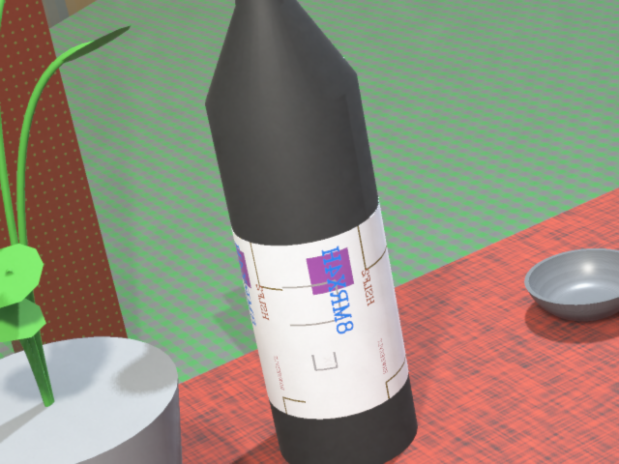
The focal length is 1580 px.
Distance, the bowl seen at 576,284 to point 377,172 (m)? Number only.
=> 2.31
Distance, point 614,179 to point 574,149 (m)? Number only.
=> 0.19
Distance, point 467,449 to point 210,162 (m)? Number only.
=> 2.72
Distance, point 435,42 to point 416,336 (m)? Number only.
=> 3.11
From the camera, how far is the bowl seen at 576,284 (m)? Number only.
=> 1.11
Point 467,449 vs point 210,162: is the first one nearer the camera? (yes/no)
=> Yes
